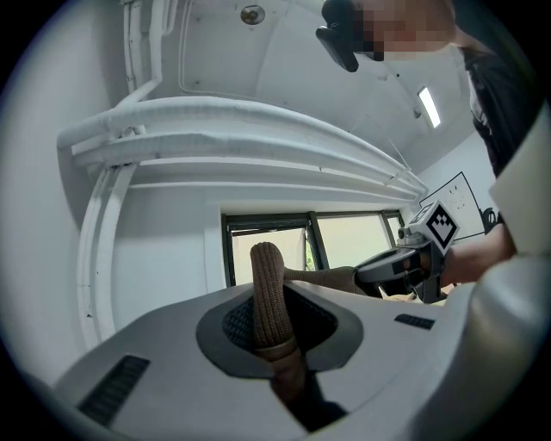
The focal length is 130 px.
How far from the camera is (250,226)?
3.850ft

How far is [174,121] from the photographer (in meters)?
0.444

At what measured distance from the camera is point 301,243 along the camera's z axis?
1439 mm

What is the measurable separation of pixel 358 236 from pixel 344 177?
873mm

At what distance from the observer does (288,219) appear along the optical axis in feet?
4.340

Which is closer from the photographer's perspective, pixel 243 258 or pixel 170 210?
pixel 170 210

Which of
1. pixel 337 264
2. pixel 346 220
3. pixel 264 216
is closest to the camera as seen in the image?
pixel 264 216

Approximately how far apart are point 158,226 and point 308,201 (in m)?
1.179

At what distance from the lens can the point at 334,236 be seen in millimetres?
1497

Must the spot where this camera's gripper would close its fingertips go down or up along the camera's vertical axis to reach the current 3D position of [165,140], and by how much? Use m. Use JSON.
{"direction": "up", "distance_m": 0.486}

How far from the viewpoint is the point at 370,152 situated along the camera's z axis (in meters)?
0.881

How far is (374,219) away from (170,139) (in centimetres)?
275.0

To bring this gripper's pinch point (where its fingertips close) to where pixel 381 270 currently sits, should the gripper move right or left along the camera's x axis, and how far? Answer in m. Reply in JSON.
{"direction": "right", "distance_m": 0.150}

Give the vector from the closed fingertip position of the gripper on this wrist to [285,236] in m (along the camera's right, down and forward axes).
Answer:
(0.099, 0.129, 1.232)

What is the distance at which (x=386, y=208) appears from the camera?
1.956 m

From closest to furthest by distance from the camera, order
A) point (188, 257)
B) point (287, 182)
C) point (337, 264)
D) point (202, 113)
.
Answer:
point (202, 113) → point (188, 257) → point (287, 182) → point (337, 264)

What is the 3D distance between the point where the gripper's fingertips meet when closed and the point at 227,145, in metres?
0.797

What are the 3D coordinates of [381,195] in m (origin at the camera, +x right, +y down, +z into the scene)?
(1.678, -0.378, 1.694)

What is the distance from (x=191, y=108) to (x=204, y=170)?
50.8 cm

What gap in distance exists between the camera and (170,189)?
793mm

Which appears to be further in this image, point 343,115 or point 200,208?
point 343,115

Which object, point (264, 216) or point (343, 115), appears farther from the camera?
point (343, 115)

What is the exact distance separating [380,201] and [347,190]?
0.775 metres

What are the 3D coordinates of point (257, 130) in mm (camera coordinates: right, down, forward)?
(-102, -524, 678)

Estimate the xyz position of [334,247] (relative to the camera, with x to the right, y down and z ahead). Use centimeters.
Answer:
(70.0, 33.8, 143.7)

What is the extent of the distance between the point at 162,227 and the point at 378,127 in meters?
3.510

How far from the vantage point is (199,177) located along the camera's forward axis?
0.890m
